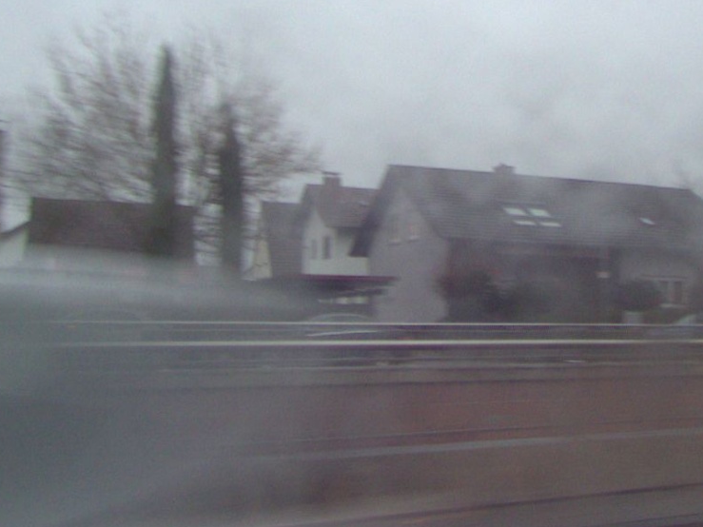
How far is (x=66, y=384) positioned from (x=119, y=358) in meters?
0.13

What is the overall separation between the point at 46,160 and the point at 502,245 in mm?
26936

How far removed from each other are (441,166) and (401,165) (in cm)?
213

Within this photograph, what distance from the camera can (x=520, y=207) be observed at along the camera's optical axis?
42371 mm

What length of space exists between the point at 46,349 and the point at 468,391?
94cm

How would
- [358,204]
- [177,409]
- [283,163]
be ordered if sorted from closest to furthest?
[177,409] → [283,163] → [358,204]

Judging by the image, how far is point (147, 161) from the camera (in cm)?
2561

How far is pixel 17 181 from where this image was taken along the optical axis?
15124 millimetres

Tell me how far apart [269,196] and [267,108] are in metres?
2.64

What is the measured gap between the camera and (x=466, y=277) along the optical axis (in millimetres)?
33776

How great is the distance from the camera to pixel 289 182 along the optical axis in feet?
93.9

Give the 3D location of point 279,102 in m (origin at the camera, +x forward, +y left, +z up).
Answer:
(26.17, 1.94, 4.26)

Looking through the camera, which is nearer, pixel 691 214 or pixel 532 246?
pixel 691 214

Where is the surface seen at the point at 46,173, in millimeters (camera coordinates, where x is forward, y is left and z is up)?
(15042, 4689, 1328)

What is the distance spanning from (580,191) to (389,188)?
957 centimetres

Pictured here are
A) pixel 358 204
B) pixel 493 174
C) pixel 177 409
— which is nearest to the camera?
pixel 177 409

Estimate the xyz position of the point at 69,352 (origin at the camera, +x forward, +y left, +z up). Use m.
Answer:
(1.97, 0.57, -0.18)

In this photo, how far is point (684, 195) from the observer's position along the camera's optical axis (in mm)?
19847

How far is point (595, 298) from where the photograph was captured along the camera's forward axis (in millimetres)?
30241

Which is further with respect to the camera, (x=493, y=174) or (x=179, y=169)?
(x=493, y=174)

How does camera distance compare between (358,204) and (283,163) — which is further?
(358,204)

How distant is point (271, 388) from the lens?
7.68 ft

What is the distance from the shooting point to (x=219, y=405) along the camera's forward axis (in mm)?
2594
